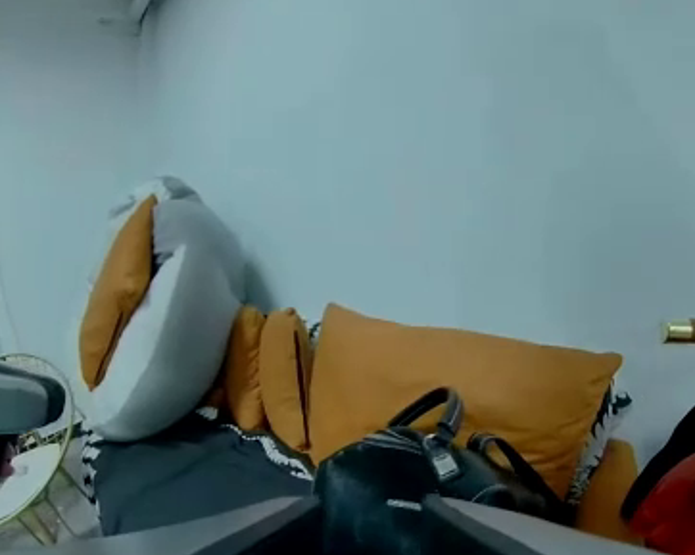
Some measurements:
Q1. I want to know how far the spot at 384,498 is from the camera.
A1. Roughly 0.217 metres.

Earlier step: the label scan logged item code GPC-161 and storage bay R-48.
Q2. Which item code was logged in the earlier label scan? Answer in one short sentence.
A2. The item code logged was GPC-161.

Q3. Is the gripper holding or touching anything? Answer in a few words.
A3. Unclear; a black bag is by its tips.

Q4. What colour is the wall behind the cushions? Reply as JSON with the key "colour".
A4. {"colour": "light blue-grey"}

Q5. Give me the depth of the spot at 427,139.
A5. The depth is 0.520 metres.

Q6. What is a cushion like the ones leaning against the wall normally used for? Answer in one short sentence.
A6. It is used to support or rest the body comfortably.

